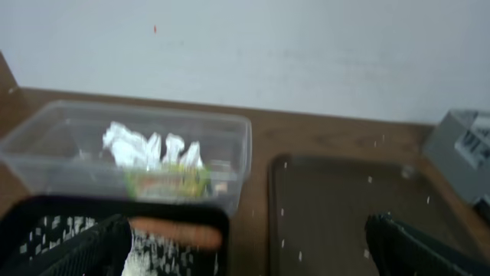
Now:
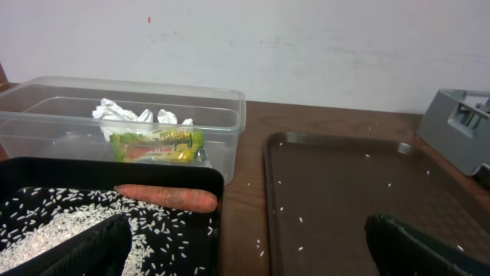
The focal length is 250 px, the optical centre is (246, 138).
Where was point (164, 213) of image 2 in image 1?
[174, 248]
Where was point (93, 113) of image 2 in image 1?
[104, 138]
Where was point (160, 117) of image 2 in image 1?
[168, 143]
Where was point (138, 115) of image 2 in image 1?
[146, 138]
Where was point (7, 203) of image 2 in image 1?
[31, 233]
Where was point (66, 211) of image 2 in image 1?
hidden
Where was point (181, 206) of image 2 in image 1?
[189, 241]
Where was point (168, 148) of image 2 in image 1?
[176, 180]
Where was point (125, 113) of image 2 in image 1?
[134, 139]
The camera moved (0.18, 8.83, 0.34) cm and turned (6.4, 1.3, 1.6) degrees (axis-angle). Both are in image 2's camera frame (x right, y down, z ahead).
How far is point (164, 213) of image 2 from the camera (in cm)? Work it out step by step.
Match in image 1: (174, 248)
Lens distortion: small
Without the rotation = (174, 248) rotated by (-6.4, -1.3, -1.6) degrees = (167, 286)
Parallax in y = 286 − 213 = 73 px
Pixels from centre = 286 − 138 = 148 px
Depth = (focal length × move down − pixels from centre × move ahead) ÷ parallax = (250 × 8.83 − 148 × 0.34) ÷ 73 = (2207.5 − 50.32) ÷ 73 = 2157.18 ÷ 73 = 29.6 cm
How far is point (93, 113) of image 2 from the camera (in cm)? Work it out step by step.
Match in image 1: (104, 138)
Lens distortion: small
Without the rotation = (104, 138) rotated by (-6.4, -1.3, -1.6) degrees = (96, 170)
Parallax in y = 170 − 113 = 57 px
Pixels from centre = 170 − 138 = 32 px
Depth = (focal length × move down − pixels from centre × move ahead) ÷ parallax = (250 × 8.83 − 32 × 0.34) ÷ 57 = (2207.5 − 10.88) ÷ 57 = 2196.62 ÷ 57 = 38.5 cm
